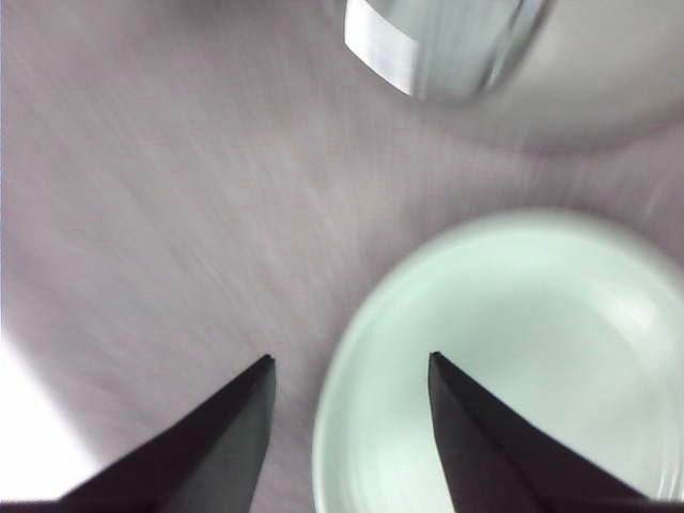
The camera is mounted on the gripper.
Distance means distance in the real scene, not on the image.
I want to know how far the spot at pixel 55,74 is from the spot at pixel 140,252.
About 3.5 in apart.
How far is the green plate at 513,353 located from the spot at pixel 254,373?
Around 6.5 in, point to point.
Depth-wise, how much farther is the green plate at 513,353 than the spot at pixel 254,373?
It's 5.0 in deeper.
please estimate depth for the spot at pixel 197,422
3.5 in, roughly.
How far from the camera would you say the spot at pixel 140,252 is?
It's roughly 8.6 in from the lens.
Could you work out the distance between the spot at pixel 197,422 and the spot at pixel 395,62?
Close to 5.8 in.
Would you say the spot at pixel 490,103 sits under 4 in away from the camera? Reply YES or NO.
NO.
